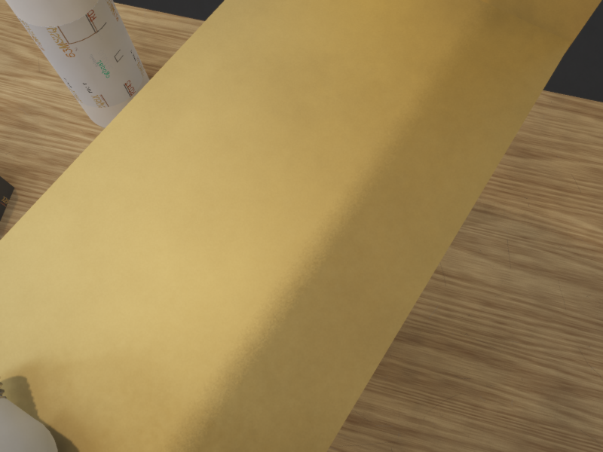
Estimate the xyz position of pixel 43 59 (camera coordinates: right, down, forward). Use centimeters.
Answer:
(-29.4, -18.9, 57.5)

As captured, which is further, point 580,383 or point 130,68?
point 130,68

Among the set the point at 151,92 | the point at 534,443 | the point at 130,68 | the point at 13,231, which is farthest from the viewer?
the point at 130,68

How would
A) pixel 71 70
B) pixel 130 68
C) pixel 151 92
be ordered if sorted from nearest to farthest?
pixel 151 92 < pixel 71 70 < pixel 130 68

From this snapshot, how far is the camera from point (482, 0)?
262 mm

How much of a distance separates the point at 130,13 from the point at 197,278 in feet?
1.642

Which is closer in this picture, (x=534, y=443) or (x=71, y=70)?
(x=534, y=443)

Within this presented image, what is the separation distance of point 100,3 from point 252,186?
288 mm

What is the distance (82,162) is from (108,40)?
0.257 m

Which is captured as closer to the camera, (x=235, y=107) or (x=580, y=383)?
(x=235, y=107)

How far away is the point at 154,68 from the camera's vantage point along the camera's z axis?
1.867ft

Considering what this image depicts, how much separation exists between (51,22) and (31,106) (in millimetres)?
187

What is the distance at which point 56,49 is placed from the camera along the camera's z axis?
426mm

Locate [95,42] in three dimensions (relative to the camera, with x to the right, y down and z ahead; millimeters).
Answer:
(-176, -156, 431)

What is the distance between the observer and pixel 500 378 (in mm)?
443

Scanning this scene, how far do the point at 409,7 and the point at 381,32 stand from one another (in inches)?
0.87

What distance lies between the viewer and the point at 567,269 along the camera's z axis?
478 mm

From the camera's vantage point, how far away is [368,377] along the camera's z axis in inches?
7.66

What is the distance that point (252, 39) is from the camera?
25.5cm

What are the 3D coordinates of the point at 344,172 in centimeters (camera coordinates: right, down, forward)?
(1.9, -2.4, 22.7)

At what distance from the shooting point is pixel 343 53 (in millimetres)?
251

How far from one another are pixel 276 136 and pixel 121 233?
0.081 metres

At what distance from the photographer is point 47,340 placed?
201 mm
